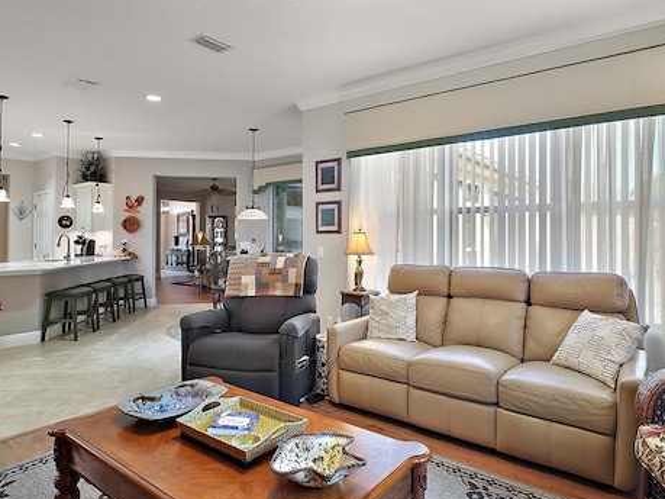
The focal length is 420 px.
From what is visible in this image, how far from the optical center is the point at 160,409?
1.82 m

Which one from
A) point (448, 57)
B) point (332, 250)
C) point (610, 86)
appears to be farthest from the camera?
point (332, 250)

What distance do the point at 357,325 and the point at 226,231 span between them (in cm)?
981

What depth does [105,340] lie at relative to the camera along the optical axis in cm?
530

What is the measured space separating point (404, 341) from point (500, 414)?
35.7 inches

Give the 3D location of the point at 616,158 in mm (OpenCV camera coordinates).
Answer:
(2002, -640, 2873)

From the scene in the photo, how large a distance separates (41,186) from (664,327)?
31.4ft

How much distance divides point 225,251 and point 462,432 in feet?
25.9

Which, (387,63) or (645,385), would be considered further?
(387,63)

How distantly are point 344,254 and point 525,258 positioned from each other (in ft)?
5.95

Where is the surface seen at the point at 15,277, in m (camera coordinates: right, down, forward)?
(-3.69, 0.32, 5.05)

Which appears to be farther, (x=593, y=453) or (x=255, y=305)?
(x=255, y=305)

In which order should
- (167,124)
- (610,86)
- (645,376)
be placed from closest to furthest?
1. (645,376)
2. (610,86)
3. (167,124)

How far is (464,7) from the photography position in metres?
2.71

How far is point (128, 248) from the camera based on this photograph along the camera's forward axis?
7811mm

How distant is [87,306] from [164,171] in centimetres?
313

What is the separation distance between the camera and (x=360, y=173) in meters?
4.27

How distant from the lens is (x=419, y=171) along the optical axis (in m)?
3.87

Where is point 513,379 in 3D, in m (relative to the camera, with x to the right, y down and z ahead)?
(1.03, 0.73, 2.38)

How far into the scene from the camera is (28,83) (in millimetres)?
4266

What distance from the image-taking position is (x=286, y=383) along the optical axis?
9.98 feet

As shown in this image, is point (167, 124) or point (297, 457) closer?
point (297, 457)

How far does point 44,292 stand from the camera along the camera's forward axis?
209 inches
